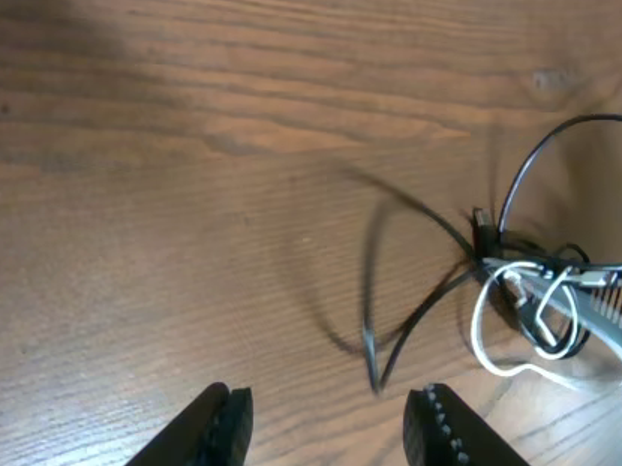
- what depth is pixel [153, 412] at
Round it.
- approximately 0.24 meters
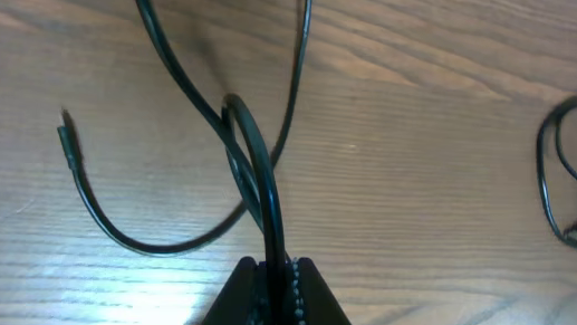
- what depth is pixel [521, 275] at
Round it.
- approximately 0.35 meters
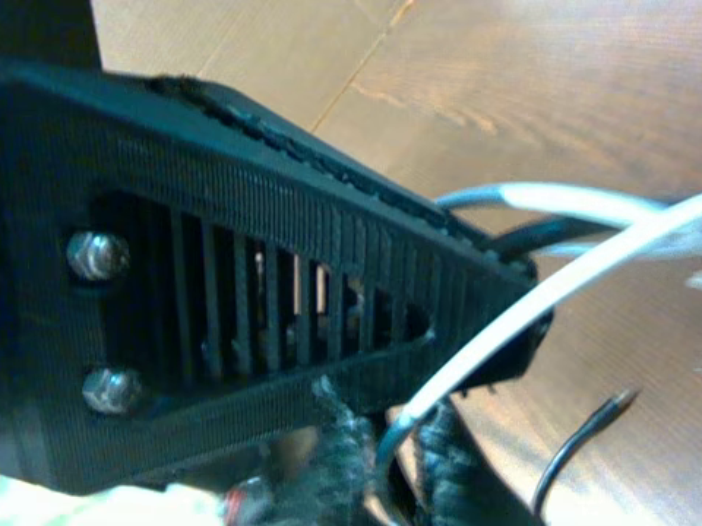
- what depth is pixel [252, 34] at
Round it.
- approximately 0.82 meters
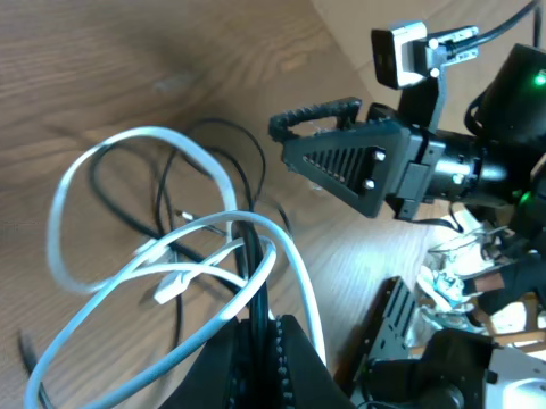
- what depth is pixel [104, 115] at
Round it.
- approximately 0.38 meters
